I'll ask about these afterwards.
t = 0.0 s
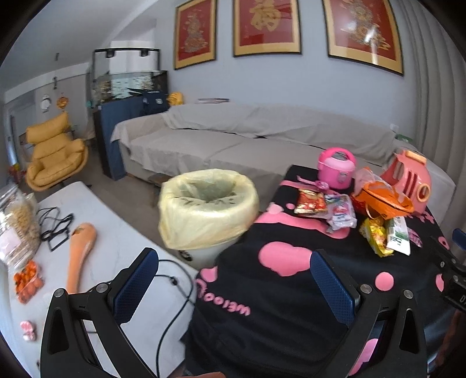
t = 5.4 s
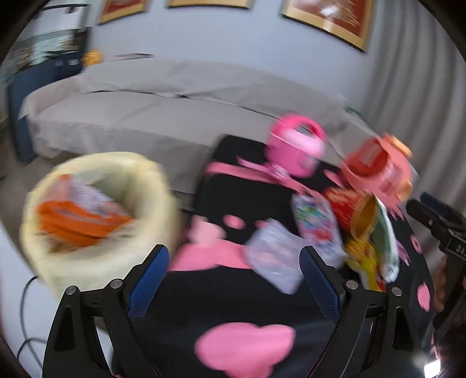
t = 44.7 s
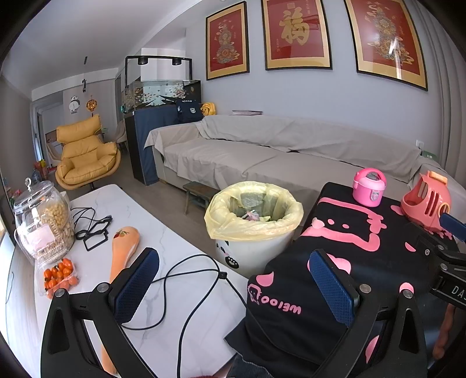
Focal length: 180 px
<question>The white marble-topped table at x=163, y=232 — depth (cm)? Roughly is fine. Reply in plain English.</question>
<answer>The picture puts the white marble-topped table at x=163, y=232 at a depth of 56 centimeters.</answer>
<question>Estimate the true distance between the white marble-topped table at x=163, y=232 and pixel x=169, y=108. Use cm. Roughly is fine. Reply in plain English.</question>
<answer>The straight-line distance between the white marble-topped table at x=163, y=232 and pixel x=169, y=108 is 181 centimeters.</answer>
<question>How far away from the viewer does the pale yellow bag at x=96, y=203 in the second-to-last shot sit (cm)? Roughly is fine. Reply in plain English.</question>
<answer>The range from the camera to the pale yellow bag at x=96, y=203 in the second-to-last shot is 22 centimeters.</answer>
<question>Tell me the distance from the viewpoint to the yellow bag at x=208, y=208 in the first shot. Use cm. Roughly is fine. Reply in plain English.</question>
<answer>Relative to the camera, the yellow bag at x=208, y=208 in the first shot sits at a depth of 37 centimeters.</answer>
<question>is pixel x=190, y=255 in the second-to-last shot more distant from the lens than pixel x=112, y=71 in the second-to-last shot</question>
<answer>no</answer>
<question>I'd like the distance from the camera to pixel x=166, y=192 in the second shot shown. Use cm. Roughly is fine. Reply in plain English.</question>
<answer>Measured from the camera, pixel x=166, y=192 in the second shot shown is 24 centimeters away.</answer>
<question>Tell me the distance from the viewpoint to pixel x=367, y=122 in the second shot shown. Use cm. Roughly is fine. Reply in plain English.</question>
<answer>The camera's distance to pixel x=367, y=122 in the second shot shown comes out to 94 centimeters.</answer>
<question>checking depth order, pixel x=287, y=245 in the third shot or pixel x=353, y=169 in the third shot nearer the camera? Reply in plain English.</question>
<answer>Of pixel x=287, y=245 in the third shot and pixel x=353, y=169 in the third shot, the camera is closer to pixel x=287, y=245 in the third shot.</answer>
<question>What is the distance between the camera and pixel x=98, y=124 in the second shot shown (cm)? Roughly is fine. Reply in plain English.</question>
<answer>The z-distance from the camera to pixel x=98, y=124 in the second shot shown is 58 centimeters.</answer>
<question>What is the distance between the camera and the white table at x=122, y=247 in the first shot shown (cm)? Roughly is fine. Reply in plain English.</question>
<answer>Relative to the camera, the white table at x=122, y=247 in the first shot shown sits at a depth of 41 centimeters.</answer>
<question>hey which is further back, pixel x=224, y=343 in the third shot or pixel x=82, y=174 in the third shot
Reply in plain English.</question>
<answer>Of pixel x=224, y=343 in the third shot and pixel x=82, y=174 in the third shot, the one with the larger depth is pixel x=82, y=174 in the third shot.</answer>
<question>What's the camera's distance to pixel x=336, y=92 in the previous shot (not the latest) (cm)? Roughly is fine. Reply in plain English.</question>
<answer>Seen from the camera, pixel x=336, y=92 in the previous shot (not the latest) lies at a depth of 103 centimeters.</answer>
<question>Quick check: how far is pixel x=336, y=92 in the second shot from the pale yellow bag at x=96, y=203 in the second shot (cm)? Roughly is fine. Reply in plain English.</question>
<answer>The distance of pixel x=336, y=92 in the second shot from the pale yellow bag at x=96, y=203 in the second shot is about 152 centimeters.</answer>
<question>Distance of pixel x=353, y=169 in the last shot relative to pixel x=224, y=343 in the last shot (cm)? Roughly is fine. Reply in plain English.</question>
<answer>The distance from pixel x=224, y=343 in the last shot to pixel x=353, y=169 in the last shot is 121 centimeters.</answer>
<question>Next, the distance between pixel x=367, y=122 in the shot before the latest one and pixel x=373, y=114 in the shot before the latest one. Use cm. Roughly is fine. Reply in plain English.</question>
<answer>The distance separating pixel x=367, y=122 in the shot before the latest one and pixel x=373, y=114 in the shot before the latest one is roughly 9 centimeters.</answer>
